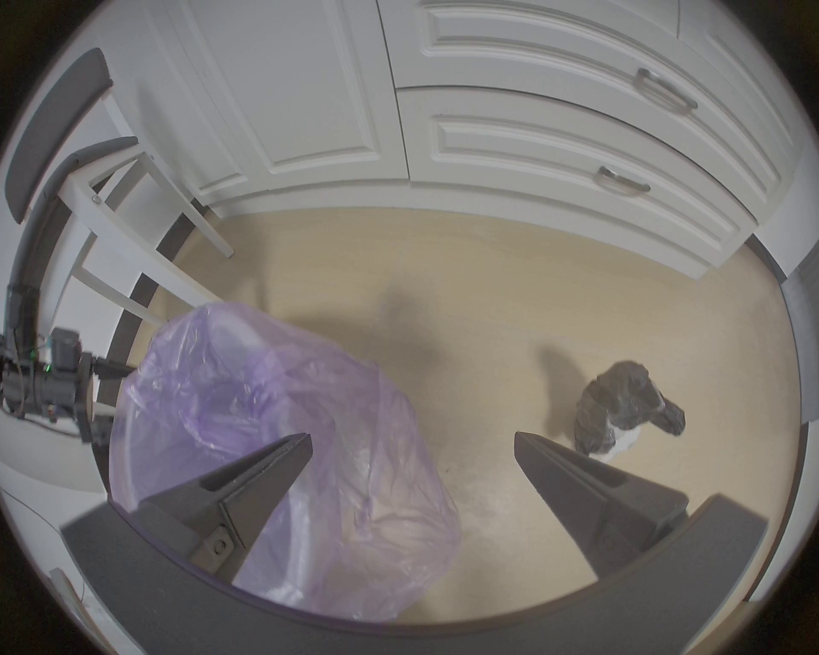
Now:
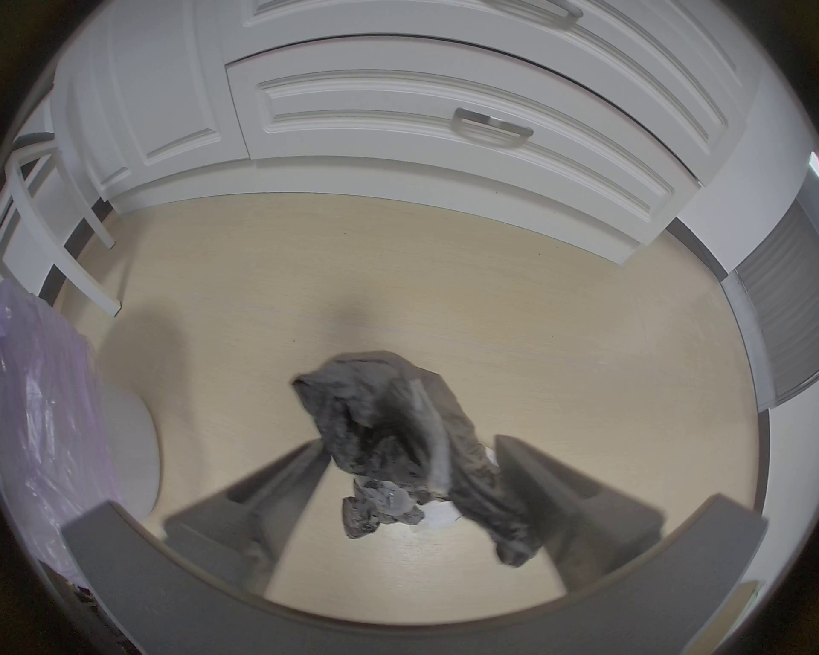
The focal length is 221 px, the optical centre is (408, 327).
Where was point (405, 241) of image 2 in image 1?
[553, 264]
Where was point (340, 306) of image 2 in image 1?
[523, 318]
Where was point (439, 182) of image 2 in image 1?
[574, 215]
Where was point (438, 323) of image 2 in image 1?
[586, 332]
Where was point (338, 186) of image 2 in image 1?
[488, 210]
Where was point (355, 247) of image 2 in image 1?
[519, 269]
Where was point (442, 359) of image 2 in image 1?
[592, 357]
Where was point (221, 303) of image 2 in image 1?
[418, 313]
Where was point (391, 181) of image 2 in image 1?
[536, 211]
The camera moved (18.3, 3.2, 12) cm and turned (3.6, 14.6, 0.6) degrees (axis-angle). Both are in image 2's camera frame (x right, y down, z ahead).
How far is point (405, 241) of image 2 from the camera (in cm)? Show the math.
In image 1: (553, 264)
Lens distortion: too large to triangulate
Depth ≈ 32.6 cm
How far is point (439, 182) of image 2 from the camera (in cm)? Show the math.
In image 1: (574, 215)
Lens distortion: too large to triangulate
Depth ≈ 32.3 cm
